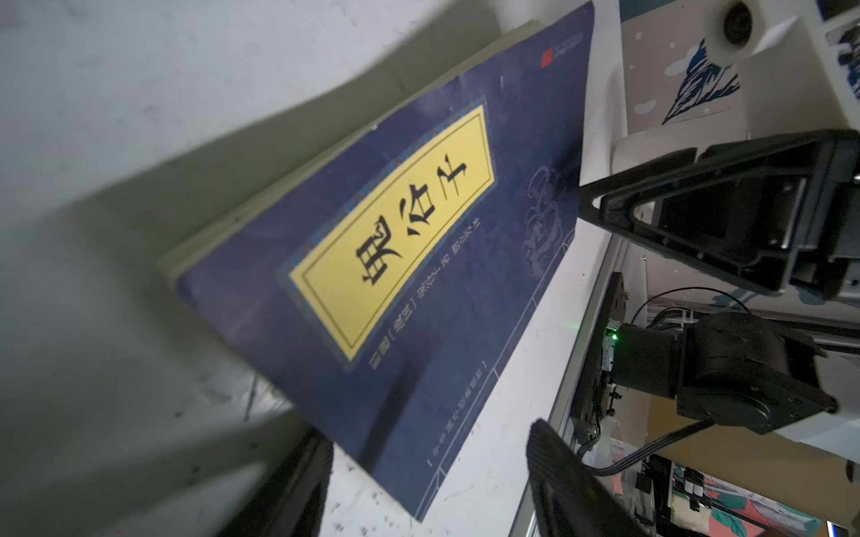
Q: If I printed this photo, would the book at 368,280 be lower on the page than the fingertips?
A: no
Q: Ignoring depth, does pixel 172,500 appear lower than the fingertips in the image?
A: yes
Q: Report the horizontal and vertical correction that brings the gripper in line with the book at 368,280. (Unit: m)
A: 0.015 to the left and 0.046 up
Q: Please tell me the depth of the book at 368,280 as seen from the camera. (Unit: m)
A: 0.084
